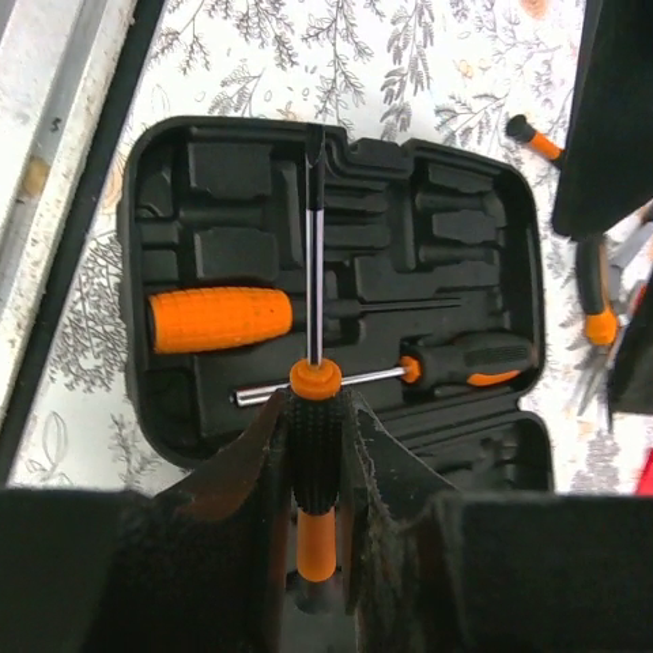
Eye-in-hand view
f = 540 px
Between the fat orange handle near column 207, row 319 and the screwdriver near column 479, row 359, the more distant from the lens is the screwdriver.
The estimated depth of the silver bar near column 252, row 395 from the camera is 9 inches.
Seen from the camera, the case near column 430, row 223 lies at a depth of 12 inches.
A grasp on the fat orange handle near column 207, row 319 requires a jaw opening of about 1 inch.
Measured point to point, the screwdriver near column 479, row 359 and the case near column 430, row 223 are 3 inches apart.
